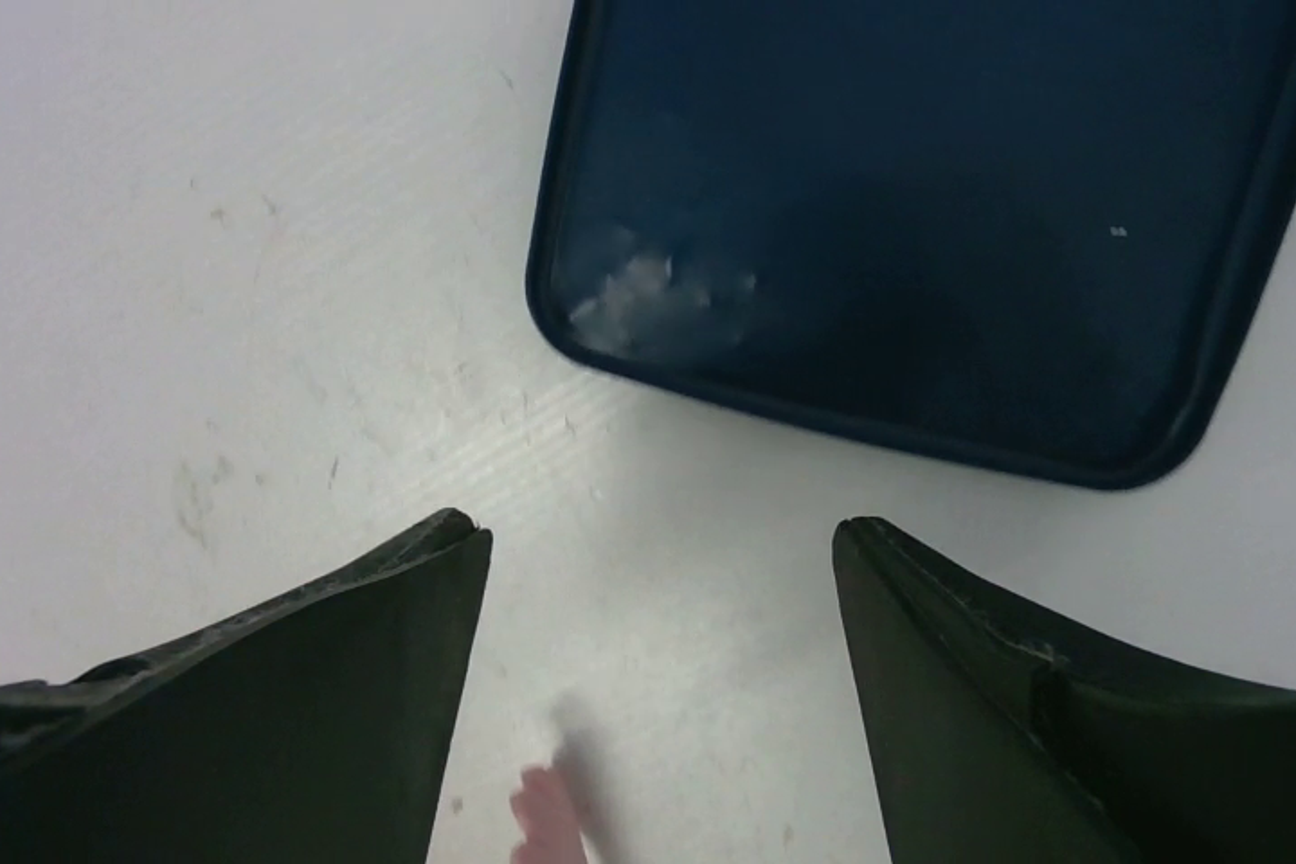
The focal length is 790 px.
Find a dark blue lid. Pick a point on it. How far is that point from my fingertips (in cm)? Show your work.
Where the fingertips would meet: at (657, 526), depth ≈ 14.9 cm
Dark blue lid: at (915, 215), depth ≈ 21.1 cm
Forward = object depth - fingertip depth = 21.1 - 14.9 = 6.2 cm
Right of the fingertips ≈ 6.9 cm
Down from the fingertips ≈ -7.7 cm
Total distance = √(forward² + right² + down²) = √(6.2² + 6.9² + (-7.7)²) = 12.1 cm
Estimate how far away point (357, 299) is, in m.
0.230
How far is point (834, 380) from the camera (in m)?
0.220
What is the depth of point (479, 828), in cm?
25.1
